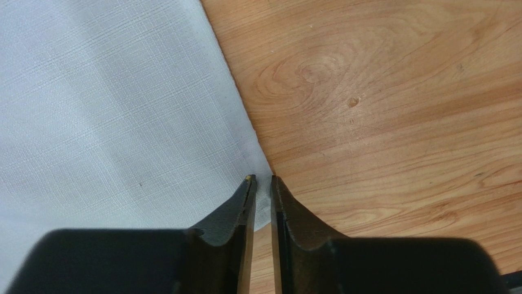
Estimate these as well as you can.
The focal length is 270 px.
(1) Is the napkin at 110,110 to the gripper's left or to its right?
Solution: Left, judging by the image.
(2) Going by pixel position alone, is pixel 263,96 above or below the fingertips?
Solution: In the picture, pixel 263,96 is above the fingertips.
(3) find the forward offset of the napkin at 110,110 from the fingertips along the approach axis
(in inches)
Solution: Around 0.9 in forward.
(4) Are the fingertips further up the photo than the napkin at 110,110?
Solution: No.
